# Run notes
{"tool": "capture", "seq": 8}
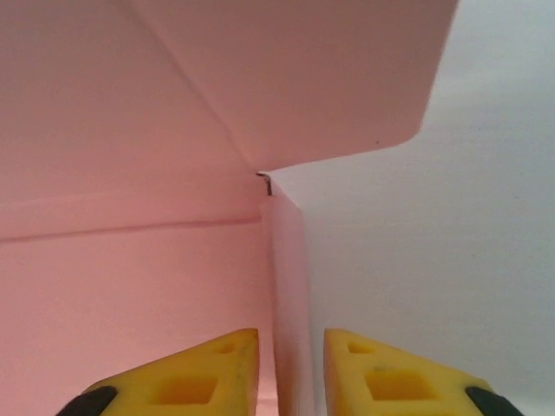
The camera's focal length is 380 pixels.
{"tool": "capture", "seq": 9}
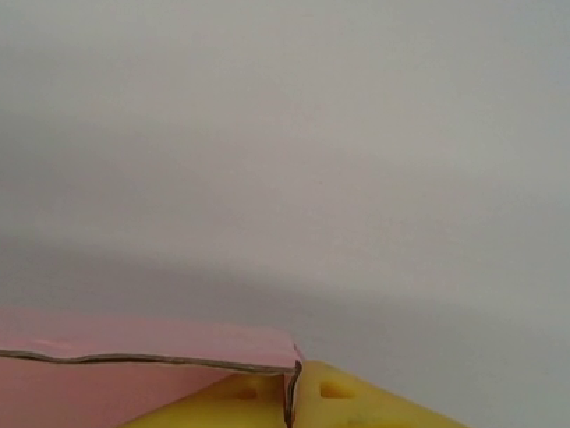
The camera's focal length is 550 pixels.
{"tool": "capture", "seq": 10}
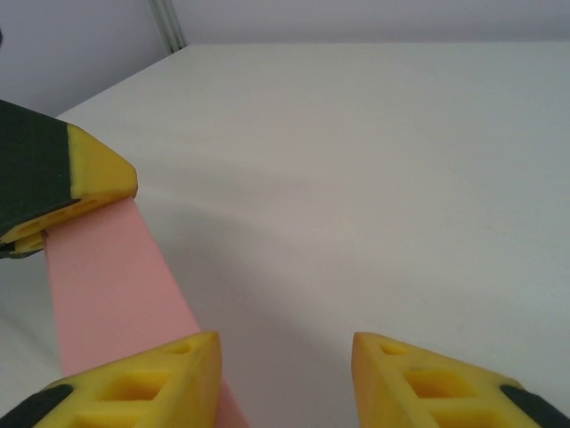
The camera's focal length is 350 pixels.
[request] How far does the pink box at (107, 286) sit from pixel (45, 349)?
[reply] The distance from pixel (45, 349) to the pink box at (107, 286) is 16.4 cm.
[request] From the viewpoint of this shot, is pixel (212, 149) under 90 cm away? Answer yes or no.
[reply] yes
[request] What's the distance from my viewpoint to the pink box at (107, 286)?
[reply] The pink box at (107, 286) lies at roughly 13.2 cm from the camera.
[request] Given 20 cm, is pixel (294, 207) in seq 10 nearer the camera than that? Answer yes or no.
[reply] no
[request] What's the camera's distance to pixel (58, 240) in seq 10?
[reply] Along the camera's viewing axis, pixel (58, 240) in seq 10 is 15.6 cm out.
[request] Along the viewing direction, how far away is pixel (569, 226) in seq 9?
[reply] The range from the camera to pixel (569, 226) in seq 9 is 24.7 cm.
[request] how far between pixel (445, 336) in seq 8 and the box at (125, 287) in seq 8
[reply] A string stretched from pixel (445, 336) in seq 8 to the box at (125, 287) in seq 8 would measure 10.9 cm.
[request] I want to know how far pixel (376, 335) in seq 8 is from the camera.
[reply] The camera sees pixel (376, 335) in seq 8 at a depth of 12.2 cm.
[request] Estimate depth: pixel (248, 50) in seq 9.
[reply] The camera sees pixel (248, 50) in seq 9 at a depth of 31.2 cm.
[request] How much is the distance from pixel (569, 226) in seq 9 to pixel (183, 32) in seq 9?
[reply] The Euclidean distance from pixel (569, 226) in seq 9 to pixel (183, 32) in seq 9 measures 23.4 cm.
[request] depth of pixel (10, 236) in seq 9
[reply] The camera sees pixel (10, 236) in seq 9 at a depth of 24.0 cm.
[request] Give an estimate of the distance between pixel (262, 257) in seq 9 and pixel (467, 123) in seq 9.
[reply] The segment joining pixel (262, 257) in seq 9 and pixel (467, 123) in seq 9 has a length of 13.2 cm.
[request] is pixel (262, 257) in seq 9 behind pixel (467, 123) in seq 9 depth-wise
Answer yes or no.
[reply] no
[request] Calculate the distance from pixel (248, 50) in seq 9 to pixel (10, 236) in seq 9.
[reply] Between pixel (248, 50) in seq 9 and pixel (10, 236) in seq 9, the distance is 16.2 cm.
